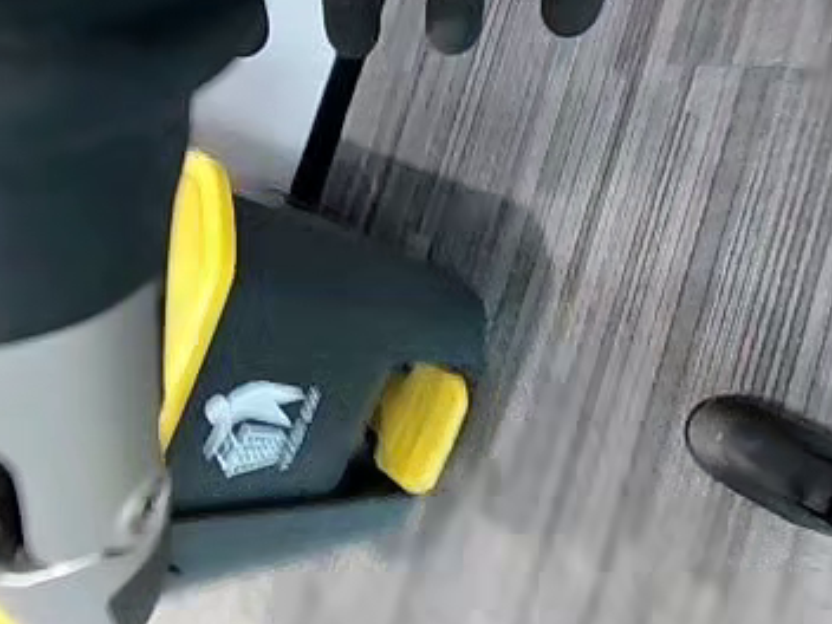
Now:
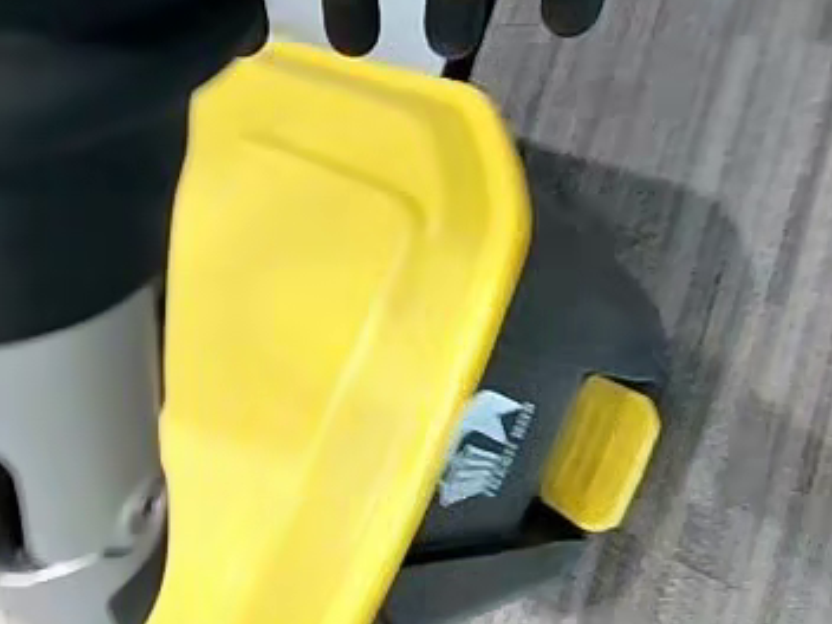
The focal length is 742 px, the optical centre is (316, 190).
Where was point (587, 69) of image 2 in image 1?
[441, 98]
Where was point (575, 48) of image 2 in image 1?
[432, 75]
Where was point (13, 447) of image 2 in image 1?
on the gripper
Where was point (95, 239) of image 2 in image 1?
on the gripper
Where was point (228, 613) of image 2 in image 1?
hidden
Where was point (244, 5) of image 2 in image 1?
on the gripper
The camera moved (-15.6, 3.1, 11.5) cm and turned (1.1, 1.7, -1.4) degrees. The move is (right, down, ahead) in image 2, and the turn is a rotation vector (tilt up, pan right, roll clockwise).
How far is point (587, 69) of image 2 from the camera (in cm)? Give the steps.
Same point in image 1: (441, 98)
Lens distortion: small
Without the rotation = (441, 98) rotated by (-1.1, -1.7, 1.4) degrees = (420, 116)
Disparity in x = 420 − 587 = -167 px
Pixels from centre = 420 − 316 = 104 px
Depth = (focal length × move right − pixels from centre × move ahead) / disparity = (742 × (-15.6) − 104 × 11.5) / (-167) = (-11575.2 − 1196) / (-167) = -12771.2 / (-167) = 76.5 cm
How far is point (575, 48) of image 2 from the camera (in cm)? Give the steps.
Same point in image 1: (432, 75)
Lens distortion: small
Without the rotation = (432, 75) rotated by (-1.1, -1.7, 1.4) degrees = (412, 93)
Disparity in x = 412 − 575 = -163 px
Pixels from centre = 412 − 316 = 96 px
Depth = (focal length × move right − pixels from centre × move ahead) / disparity = (742 × (-15.6) − 96 × 11.5) / (-163) = (-11575.2 − 1104) / (-163) = -12679.2 / (-163) = 77.8 cm
